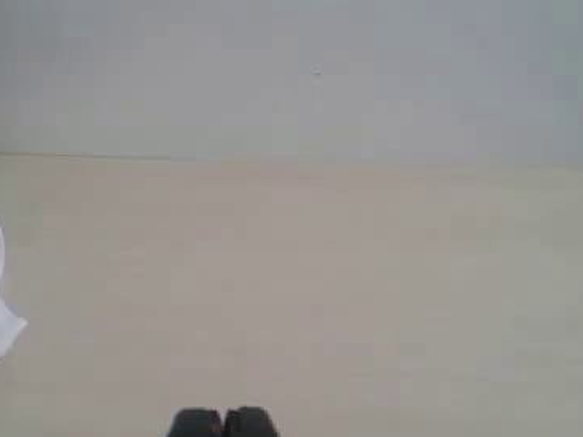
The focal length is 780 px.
depth reading for the spot at pixel column 128, row 426	15.1 inches.
range the spot at pixel column 352, row 311 to the spot at pixel column 31, row 200	10.5 inches.
the spot at pixel column 352, row 311 distance from viewpoint	19.3 inches.
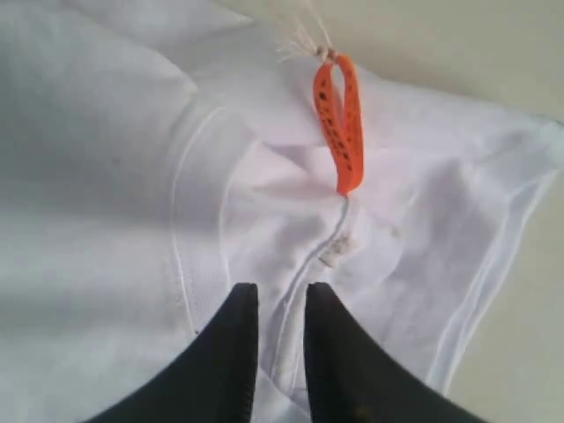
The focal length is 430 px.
depth reading for the spot at pixel column 482, row 290	7.1 inches.
range the spot at pixel column 46, row 312 to the spot at pixel column 349, row 196	5.1 inches.
the spot at pixel column 160, row 142 distance from viewpoint	6.3 inches.
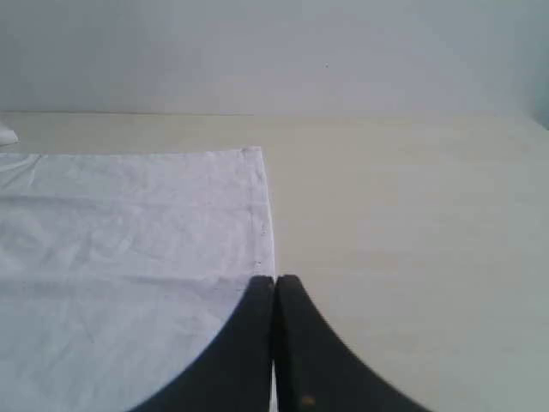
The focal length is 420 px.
depth reading for the spot at pixel column 467, row 319	13.2 inches.
range the spot at pixel column 298, row 117 to the spot at pixel column 443, row 87	8.7 inches.
the spot at pixel column 375, row 361 distance from viewpoint	12.0 inches.
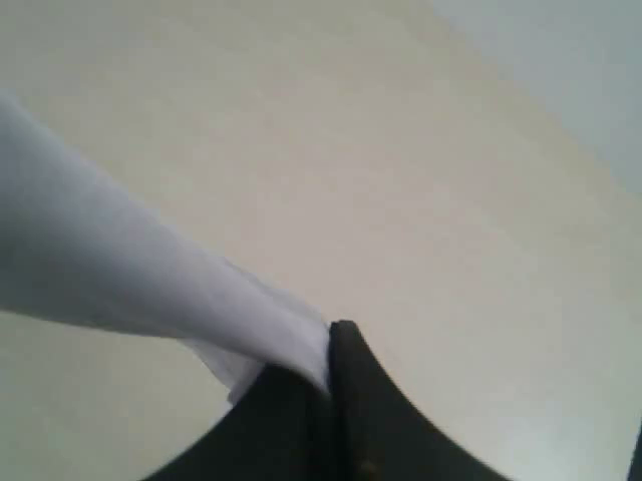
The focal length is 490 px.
depth reading for the spot at pixel column 148, row 36	16.1 inches.
range the spot at pixel column 491, row 188 to the spot at pixel column 148, row 36	13.9 inches.
the spot at pixel column 568, row 422 distance from viewpoint	19.2 inches.
